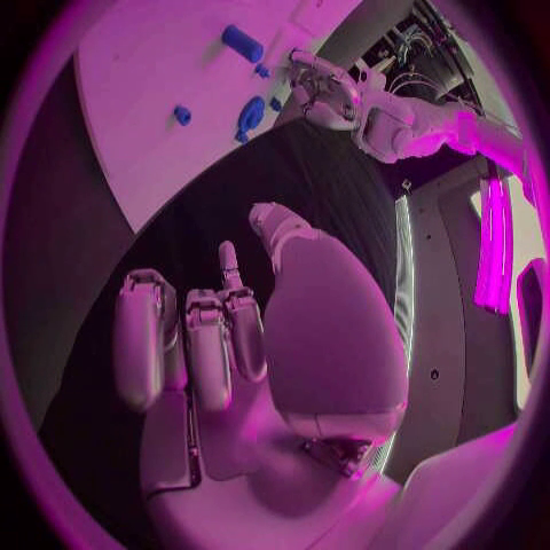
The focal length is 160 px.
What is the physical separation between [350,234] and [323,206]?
13.60 inches

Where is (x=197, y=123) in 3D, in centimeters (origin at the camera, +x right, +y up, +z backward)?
(-9.0, 15.1, -14.4)

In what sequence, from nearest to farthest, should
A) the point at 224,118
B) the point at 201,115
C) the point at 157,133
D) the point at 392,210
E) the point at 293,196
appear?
the point at 157,133 < the point at 201,115 < the point at 224,118 < the point at 293,196 < the point at 392,210

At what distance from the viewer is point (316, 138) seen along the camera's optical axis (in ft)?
3.76

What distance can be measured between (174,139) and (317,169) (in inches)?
47.08

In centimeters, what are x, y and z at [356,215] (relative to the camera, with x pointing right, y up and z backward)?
(82.6, 45.6, -131.1)

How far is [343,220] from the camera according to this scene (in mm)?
1173

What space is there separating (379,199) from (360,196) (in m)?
0.70

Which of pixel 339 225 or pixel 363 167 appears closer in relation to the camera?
pixel 339 225

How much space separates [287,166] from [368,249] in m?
1.05

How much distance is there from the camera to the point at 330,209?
3.604ft

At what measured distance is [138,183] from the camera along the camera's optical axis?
0.404ft

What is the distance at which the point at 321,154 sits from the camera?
1142 mm

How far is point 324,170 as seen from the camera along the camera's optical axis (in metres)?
1.13

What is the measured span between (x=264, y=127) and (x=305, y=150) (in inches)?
35.34

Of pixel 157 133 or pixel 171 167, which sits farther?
pixel 171 167

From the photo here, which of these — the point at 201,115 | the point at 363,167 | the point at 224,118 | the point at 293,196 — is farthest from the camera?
the point at 363,167

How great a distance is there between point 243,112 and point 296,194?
782 millimetres

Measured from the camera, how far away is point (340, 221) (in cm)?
115.1

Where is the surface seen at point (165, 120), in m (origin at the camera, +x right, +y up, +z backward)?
(-0.101, 0.119, -0.100)

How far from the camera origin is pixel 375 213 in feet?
5.24

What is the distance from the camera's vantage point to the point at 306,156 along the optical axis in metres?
1.03

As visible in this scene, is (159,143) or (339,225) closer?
(159,143)
